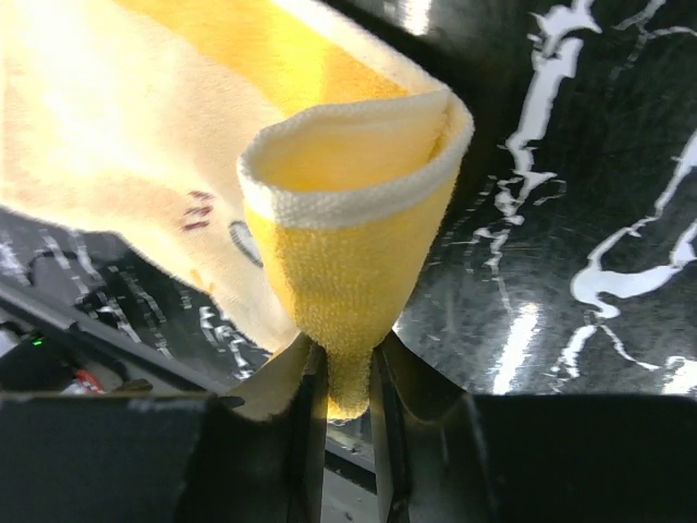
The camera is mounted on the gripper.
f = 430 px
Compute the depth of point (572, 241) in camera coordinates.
12.1 centimeters
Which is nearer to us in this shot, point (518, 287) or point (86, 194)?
point (518, 287)
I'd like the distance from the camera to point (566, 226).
11.9 centimeters
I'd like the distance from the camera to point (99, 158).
17.5 centimeters
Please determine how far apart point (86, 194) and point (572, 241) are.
19.3 centimeters
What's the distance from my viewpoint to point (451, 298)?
15.4 centimeters
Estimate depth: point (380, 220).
8.4 centimeters
